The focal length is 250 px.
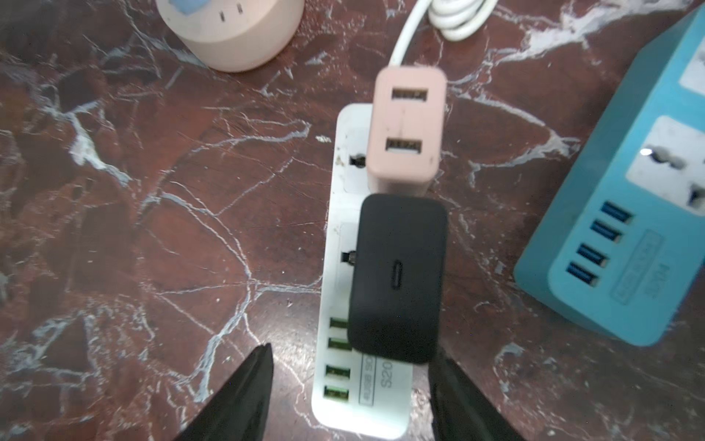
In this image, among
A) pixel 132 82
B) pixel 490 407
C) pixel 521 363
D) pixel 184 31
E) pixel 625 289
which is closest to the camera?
pixel 490 407

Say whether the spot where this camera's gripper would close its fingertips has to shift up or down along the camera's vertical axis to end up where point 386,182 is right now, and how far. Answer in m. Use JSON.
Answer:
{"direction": "up", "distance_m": 0.063}

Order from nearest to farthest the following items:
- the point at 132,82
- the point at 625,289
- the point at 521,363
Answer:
the point at 625,289, the point at 521,363, the point at 132,82

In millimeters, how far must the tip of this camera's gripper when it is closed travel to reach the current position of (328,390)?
49

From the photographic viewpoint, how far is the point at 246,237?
17.4cm

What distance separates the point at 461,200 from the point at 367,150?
0.092 metres

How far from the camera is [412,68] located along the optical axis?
0.298ft

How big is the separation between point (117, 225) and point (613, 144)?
1.052ft

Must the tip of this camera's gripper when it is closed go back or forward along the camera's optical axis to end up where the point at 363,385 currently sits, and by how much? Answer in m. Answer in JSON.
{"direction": "forward", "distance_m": 0.032}

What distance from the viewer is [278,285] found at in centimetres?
16.7

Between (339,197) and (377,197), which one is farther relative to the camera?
(339,197)

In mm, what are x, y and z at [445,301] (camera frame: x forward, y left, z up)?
(150, -60, -48)

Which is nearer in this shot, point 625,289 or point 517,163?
point 625,289

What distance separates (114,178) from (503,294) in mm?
291

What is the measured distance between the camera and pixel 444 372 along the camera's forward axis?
81mm

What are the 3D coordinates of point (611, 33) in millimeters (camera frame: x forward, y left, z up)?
(153, -164, 106)

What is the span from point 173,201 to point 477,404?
0.212m

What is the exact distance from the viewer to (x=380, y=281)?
7.9 cm

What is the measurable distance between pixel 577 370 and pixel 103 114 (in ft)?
1.218

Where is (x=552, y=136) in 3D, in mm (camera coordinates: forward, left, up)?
(151, -126, 46)

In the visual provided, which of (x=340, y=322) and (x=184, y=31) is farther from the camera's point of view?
(x=184, y=31)

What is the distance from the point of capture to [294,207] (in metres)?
0.171

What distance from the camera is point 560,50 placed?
0.512 feet

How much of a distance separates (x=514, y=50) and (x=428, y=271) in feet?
0.544

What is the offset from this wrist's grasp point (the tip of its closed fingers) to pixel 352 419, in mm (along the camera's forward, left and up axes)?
(31, -2, -46)

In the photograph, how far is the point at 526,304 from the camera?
0.143 metres

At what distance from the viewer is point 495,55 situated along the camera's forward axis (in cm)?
16.2
